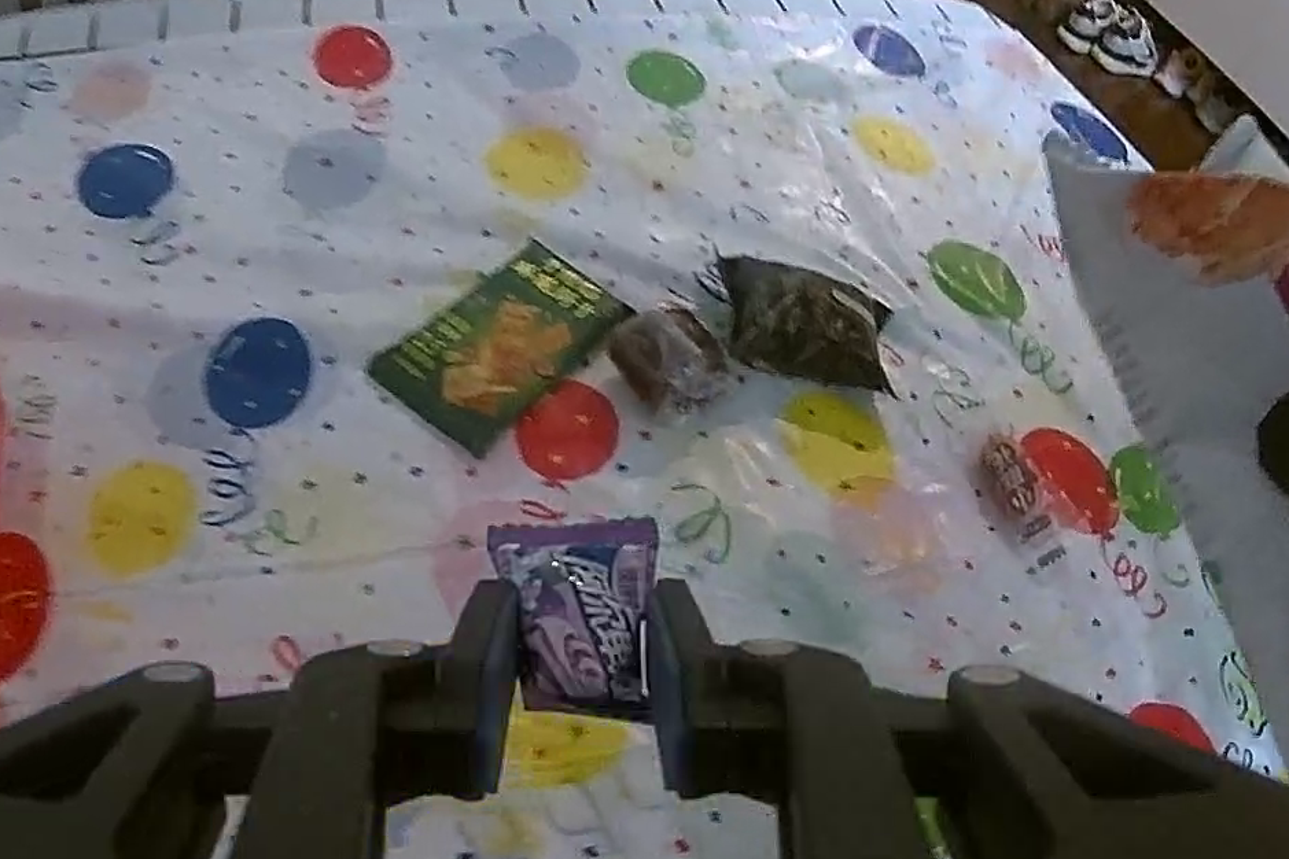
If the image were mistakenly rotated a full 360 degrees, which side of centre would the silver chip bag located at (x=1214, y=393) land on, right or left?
right
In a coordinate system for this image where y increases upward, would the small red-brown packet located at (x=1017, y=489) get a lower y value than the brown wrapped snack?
yes
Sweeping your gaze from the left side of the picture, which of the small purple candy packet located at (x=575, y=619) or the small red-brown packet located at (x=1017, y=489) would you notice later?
the small red-brown packet
